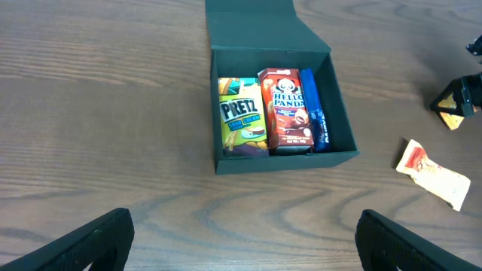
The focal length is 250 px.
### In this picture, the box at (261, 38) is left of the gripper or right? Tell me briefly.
Right, no doubt.

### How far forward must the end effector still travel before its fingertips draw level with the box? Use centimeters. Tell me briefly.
It's 38.0 cm.

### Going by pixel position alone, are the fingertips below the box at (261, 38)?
Yes.

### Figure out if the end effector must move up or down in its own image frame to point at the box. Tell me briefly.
The answer is up.

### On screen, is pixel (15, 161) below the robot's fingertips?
No.

